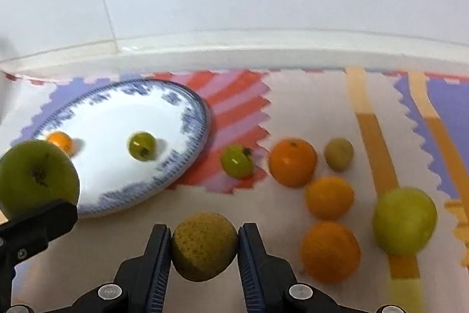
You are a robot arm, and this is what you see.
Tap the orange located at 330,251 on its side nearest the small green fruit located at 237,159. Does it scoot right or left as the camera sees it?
right

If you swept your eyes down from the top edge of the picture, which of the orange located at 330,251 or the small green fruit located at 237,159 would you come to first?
the small green fruit

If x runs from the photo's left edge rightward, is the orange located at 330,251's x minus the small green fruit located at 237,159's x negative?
no

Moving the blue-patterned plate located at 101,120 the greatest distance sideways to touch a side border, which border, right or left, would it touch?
right

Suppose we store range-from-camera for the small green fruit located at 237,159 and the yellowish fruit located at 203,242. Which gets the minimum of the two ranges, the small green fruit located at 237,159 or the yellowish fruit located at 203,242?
the yellowish fruit

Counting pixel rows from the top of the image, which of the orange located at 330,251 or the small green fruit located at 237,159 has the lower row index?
the small green fruit

